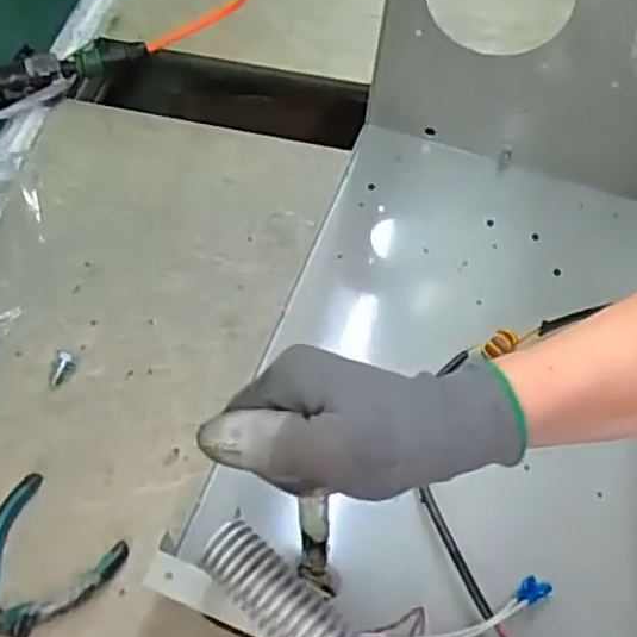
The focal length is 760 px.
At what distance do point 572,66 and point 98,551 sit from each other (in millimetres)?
512

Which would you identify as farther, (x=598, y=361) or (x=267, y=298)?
(x=267, y=298)

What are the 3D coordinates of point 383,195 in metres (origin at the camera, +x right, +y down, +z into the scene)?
(0.058, -0.112, 0.682)

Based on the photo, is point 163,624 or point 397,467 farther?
point 163,624

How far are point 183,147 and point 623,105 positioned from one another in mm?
392

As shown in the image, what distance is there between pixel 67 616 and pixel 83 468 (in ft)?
0.333

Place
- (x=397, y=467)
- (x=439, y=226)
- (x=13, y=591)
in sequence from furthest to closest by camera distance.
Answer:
(x=439, y=226), (x=13, y=591), (x=397, y=467)

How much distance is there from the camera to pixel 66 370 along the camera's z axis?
59.3 cm

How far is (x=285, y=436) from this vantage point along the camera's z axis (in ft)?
1.008

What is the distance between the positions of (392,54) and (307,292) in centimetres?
22.1

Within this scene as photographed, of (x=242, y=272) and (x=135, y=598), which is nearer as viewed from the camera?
(x=135, y=598)

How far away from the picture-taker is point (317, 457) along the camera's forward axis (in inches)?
12.09

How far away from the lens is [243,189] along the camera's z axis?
2.287 ft

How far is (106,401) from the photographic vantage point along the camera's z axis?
58.8 centimetres

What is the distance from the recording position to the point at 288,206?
69.4 centimetres

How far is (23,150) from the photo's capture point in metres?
0.710

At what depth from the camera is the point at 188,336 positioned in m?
0.619

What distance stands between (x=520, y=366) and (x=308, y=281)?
305 millimetres

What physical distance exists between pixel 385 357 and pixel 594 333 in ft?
0.917

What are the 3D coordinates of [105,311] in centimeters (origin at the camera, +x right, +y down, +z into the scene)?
(-18.1, -0.7, 63.0)

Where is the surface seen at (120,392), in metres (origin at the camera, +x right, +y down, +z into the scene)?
(-0.156, 0.057, 0.593)

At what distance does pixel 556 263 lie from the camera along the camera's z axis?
656 mm

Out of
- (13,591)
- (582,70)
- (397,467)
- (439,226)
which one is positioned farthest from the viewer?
(439,226)
